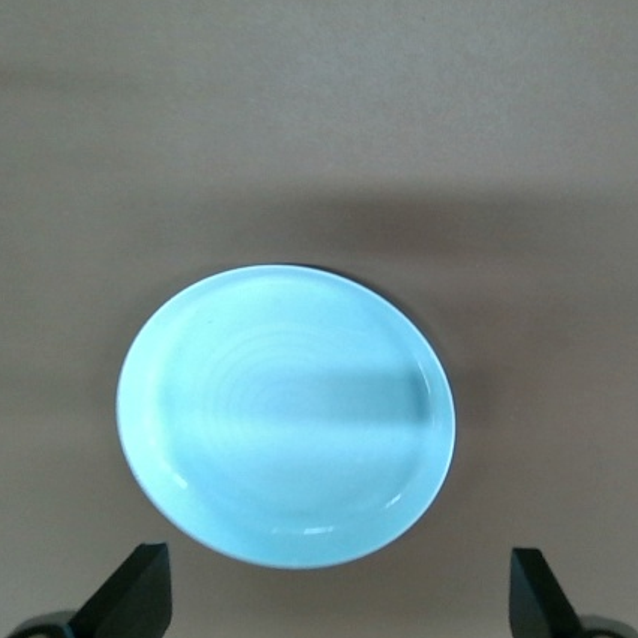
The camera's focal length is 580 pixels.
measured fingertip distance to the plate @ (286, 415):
178 mm.
